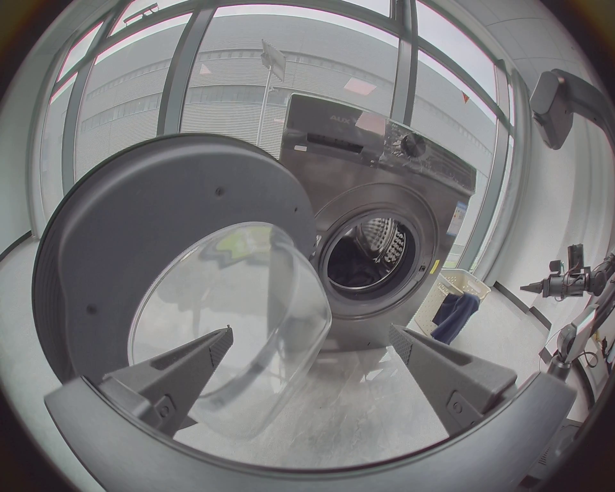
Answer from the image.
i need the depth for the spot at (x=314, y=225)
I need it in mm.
319 mm.

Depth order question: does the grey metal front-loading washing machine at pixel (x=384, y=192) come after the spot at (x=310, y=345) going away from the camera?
Yes.

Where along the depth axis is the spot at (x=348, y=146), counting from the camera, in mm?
315 mm.

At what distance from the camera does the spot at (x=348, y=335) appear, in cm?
59.1 cm.

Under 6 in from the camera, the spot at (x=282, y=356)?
No.

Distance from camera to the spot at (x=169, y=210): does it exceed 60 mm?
Yes.

